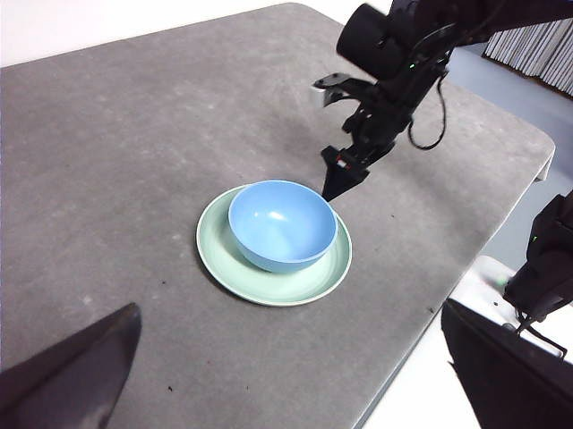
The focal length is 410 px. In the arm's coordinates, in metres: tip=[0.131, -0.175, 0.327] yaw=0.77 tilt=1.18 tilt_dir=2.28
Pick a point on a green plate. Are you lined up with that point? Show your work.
Green plate: pixel (261, 286)
Going straight down, the gripper lands: below the picture
Error right in the picture ≈ 0.005 m
Error up in the picture ≈ 0.226 m
Picture right, in the arm's axes = (cos(yaw), sin(yaw)) = (cos(0.77), sin(0.77)) = (0.718, 0.696)
Picture up, in the arm's axes = (-sin(yaw), cos(yaw)) = (-0.696, 0.718)
Move = error right * picture right + error up * picture up = 0.005 * (0.718, 0.696) + 0.226 * (-0.696, 0.718) = (-0.154, 0.166) m
Target = tip + move = (0.131, -0.175) + (-0.154, 0.166) = (-0.023, -0.009) m
Length of the move = sqrt((-0.154)^2 + 0.166^2) = 0.226 m
Lined up (within 0.02 m)? 0.226 >= 0.02, so no
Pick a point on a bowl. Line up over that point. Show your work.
Bowl: pixel (283, 223)
Going straight down, the gripper lands: below the picture
Error right in the picture ≈ 0.028 m
Error up in the picture ≈ 0.326 m
Picture right, in the arm's axes = (cos(yaw), sin(yaw)) = (cos(0.77), sin(0.77)) = (0.718, 0.696)
Picture up, in the arm's axes = (-sin(yaw), cos(yaw)) = (-0.696, 0.718)
Move = error right * picture right + error up * picture up = 0.028 * (0.718, 0.696) + 0.326 * (-0.696, 0.718) = (-0.207, 0.254) m
Target = tip + move = (0.131, -0.175) + (-0.207, 0.254) = (-0.076, 0.079) m
Length of the move = sqrt((-0.207)^2 + 0.254^2) = 0.328 m
Already lined up (within 0.02 m)? 0.328 >= 0.02, so no
